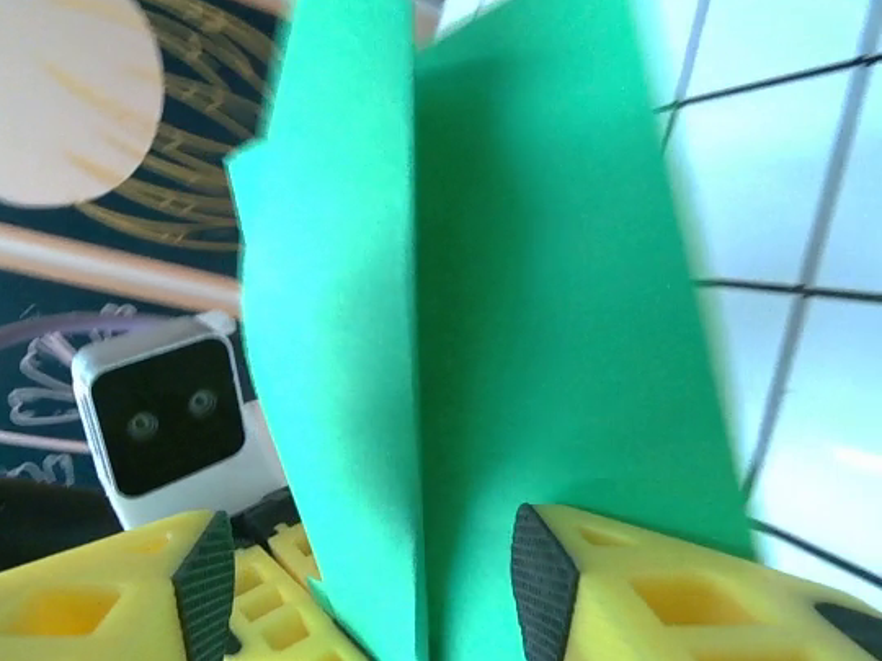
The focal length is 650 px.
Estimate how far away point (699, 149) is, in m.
0.341
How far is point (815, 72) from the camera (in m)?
0.291
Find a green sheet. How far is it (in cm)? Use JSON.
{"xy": [557, 369], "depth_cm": 9.0}
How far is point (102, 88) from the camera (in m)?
0.683
